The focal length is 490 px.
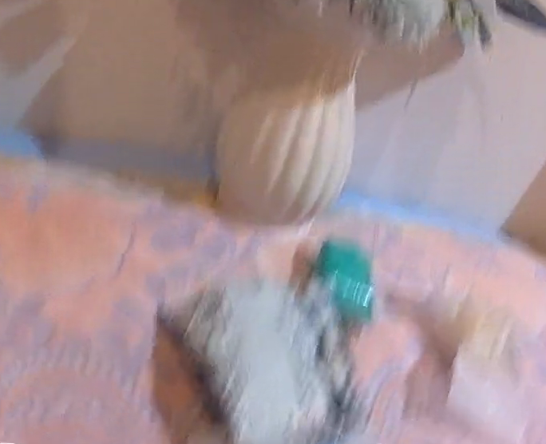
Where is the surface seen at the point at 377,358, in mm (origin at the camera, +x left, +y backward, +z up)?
(-66, -291, -81)

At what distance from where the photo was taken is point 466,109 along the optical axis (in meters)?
0.432

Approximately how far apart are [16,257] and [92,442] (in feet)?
0.387

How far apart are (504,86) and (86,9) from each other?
0.364 m

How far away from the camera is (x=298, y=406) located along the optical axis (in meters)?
0.189

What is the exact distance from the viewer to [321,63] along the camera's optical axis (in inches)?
11.56

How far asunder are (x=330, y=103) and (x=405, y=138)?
0.168 m

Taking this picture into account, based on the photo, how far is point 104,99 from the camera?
0.374m

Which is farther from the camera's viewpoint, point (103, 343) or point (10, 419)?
point (103, 343)

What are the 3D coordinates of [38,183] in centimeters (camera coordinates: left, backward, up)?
(15.5, -30.3, 3.1)

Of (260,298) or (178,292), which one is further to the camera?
(178,292)

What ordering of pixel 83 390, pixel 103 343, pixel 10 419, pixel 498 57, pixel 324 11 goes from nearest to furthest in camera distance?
pixel 10 419 → pixel 83 390 → pixel 103 343 → pixel 324 11 → pixel 498 57

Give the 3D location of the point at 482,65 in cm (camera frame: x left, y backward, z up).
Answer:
(-19.3, -40.6, 14.8)

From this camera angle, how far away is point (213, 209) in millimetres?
351

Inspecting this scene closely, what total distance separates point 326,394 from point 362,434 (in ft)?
0.199

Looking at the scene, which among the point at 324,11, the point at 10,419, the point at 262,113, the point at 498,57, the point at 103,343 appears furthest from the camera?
the point at 498,57

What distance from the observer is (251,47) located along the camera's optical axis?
37.0cm

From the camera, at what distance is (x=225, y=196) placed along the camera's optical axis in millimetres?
347

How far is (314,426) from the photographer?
0.611 feet

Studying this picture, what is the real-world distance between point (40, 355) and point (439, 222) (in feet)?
1.296

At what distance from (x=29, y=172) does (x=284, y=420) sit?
0.796ft

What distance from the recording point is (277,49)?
12.03 inches

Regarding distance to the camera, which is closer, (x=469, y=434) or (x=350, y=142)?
(x=469, y=434)
